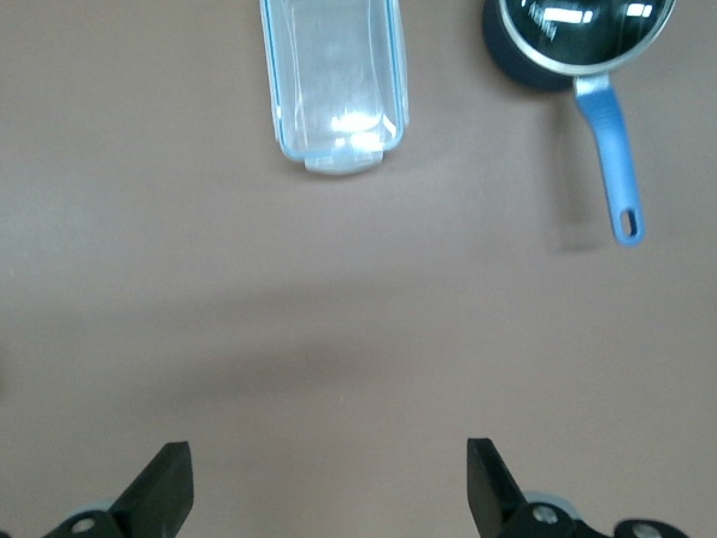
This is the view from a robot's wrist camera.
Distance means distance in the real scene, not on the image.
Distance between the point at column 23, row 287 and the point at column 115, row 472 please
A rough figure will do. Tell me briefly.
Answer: About 0.27 m apart.
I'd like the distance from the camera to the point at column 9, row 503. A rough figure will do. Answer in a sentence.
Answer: It's 0.62 m away.
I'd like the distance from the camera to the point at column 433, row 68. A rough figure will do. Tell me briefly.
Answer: 0.55 m, roughly.
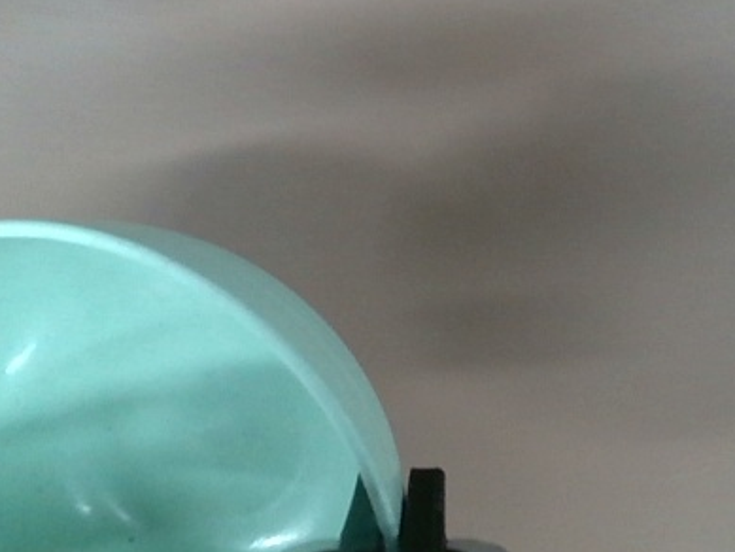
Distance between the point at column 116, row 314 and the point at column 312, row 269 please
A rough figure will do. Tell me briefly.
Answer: About 0.11 m apart.
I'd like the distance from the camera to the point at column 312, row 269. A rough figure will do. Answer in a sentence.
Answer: It's 0.29 m away.
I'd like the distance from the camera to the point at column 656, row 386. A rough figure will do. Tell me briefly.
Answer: 0.26 m, roughly.
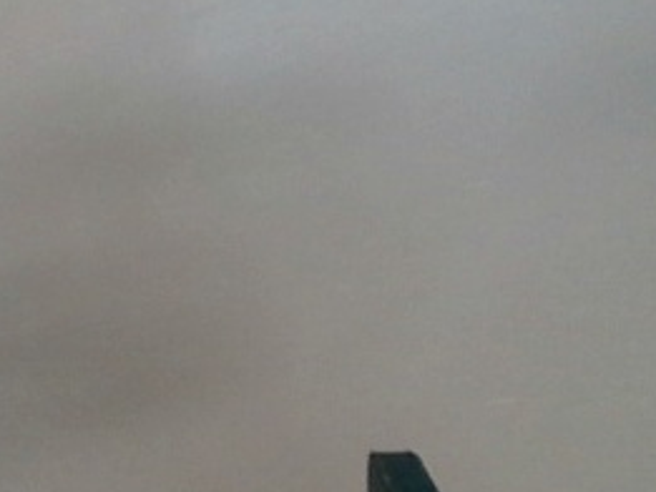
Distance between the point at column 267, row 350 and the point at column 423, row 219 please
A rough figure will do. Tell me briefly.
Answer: About 0.09 m apart.
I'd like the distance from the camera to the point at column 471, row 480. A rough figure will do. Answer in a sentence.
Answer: It's 0.46 m away.
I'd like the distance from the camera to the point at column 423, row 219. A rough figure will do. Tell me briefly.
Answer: 0.43 m, roughly.
